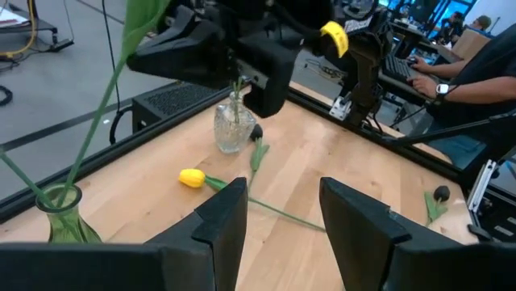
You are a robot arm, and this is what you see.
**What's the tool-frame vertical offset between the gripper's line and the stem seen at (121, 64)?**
Up 47 mm.

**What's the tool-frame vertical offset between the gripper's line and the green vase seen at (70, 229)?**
Down 120 mm.

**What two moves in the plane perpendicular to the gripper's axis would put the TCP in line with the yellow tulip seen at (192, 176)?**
Left 130 mm, then down 148 mm.

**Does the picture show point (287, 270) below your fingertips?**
Yes.

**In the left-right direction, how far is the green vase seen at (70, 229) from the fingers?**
Left 212 mm.

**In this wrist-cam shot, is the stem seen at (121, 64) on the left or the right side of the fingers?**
Left.

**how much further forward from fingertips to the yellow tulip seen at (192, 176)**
317 mm.

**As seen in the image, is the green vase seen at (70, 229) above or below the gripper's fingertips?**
Below.

